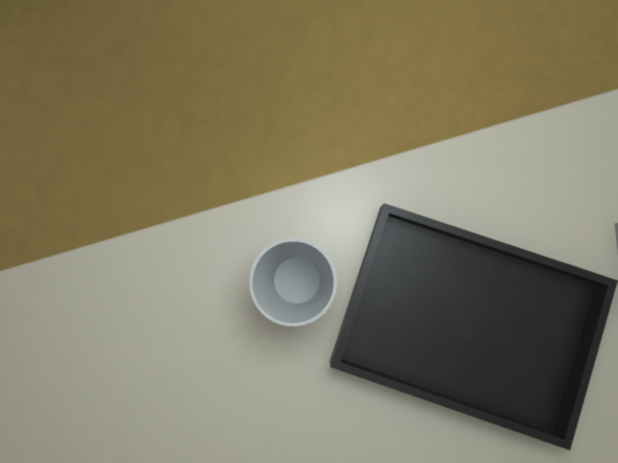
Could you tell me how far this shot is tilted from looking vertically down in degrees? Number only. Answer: 5
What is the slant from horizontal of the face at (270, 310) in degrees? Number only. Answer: 82
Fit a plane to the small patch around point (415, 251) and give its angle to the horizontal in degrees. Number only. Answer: 0
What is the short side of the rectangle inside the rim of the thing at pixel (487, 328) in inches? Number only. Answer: 7
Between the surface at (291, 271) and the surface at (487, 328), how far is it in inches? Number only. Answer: 9
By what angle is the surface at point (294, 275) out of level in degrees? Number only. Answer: 0
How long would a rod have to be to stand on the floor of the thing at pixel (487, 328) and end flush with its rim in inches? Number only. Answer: 1
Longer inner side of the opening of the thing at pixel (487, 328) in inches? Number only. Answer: 10
